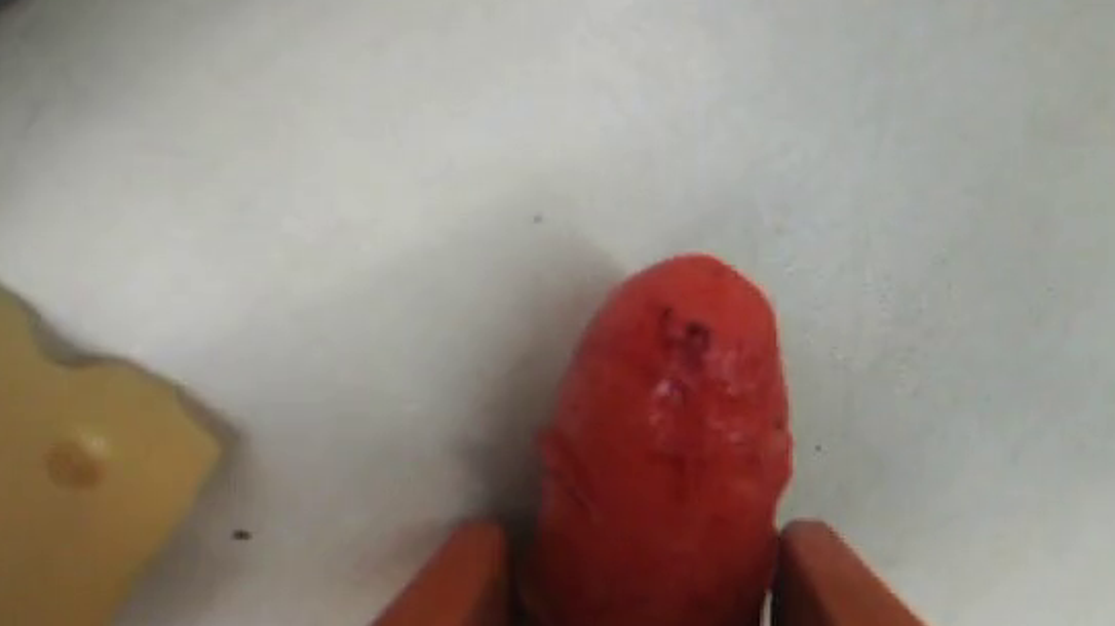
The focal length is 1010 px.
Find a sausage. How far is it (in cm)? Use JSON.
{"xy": [664, 403], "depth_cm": 9.6}
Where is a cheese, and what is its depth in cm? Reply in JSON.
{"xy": [58, 483], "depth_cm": 9.5}
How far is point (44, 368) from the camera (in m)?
0.10
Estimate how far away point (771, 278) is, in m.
0.12
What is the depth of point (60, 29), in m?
0.10
